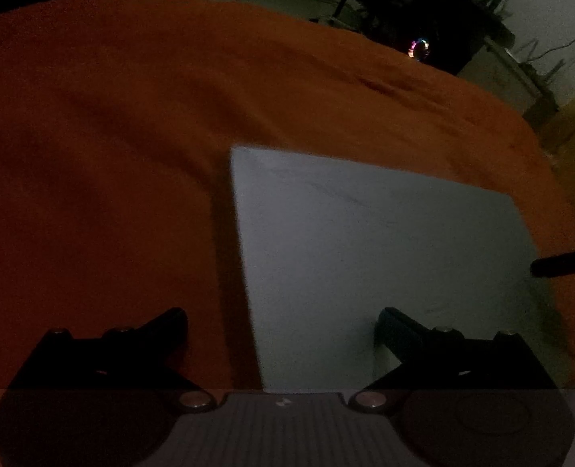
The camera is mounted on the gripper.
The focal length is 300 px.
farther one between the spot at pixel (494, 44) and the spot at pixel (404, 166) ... the spot at pixel (494, 44)
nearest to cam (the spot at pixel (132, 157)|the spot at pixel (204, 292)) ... the spot at pixel (204, 292)
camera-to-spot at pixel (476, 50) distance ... 89.6 cm
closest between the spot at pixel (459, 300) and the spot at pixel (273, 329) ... the spot at pixel (273, 329)
